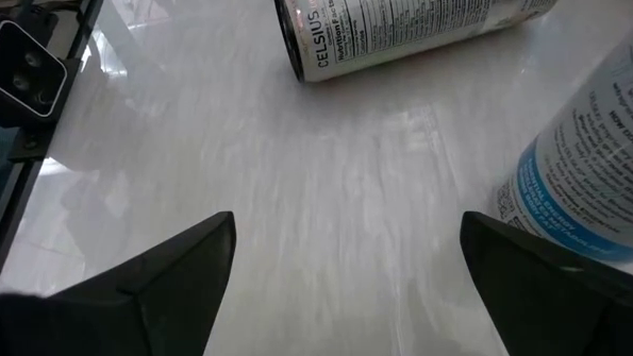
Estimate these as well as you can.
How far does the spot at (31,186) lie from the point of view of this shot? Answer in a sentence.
That's 20.1 centimeters.
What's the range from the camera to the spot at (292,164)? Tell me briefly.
Somewhere near 19.4 centimeters.
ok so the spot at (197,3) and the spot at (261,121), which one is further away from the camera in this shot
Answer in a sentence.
The spot at (197,3) is the farther one.
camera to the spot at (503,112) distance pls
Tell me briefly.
Roughly 19.6 centimeters.
